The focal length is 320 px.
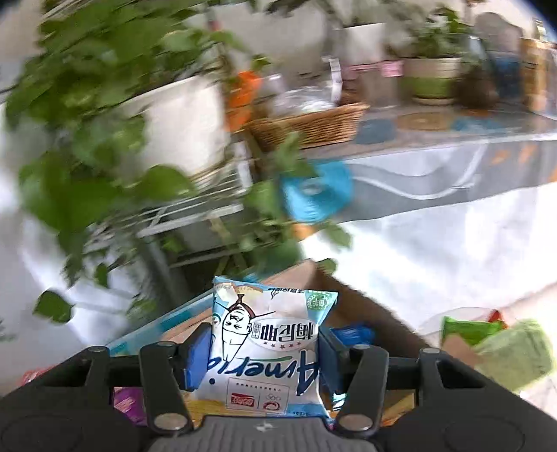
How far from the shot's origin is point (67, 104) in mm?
247

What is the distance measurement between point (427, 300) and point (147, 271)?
1.964ft

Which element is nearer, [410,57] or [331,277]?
[331,277]

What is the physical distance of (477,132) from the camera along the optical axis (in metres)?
0.442

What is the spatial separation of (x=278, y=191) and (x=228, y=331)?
33.6 cm

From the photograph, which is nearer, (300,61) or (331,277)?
(331,277)

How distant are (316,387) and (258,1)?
705mm

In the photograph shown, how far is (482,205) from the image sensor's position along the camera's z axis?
468 mm

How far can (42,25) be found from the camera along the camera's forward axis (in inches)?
11.48

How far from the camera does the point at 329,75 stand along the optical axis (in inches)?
20.91

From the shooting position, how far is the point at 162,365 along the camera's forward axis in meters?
0.074

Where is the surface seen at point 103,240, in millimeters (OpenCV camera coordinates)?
(-226, 16, 372)

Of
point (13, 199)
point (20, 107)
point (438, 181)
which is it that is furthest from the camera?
point (438, 181)

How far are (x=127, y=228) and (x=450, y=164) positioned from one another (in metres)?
0.463

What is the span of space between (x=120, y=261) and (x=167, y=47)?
256 mm

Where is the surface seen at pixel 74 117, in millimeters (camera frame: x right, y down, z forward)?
(-208, -116, 270)

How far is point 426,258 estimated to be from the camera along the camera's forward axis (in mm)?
519

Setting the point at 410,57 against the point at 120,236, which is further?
the point at 410,57

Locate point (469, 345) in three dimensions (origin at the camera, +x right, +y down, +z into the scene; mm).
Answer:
(324, 193, 442)

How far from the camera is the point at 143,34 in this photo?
264 millimetres

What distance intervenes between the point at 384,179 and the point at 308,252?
0.507 ft

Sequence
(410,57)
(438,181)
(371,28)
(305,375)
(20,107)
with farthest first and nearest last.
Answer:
1. (410,57)
2. (371,28)
3. (438,181)
4. (20,107)
5. (305,375)

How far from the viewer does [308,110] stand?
0.475 m
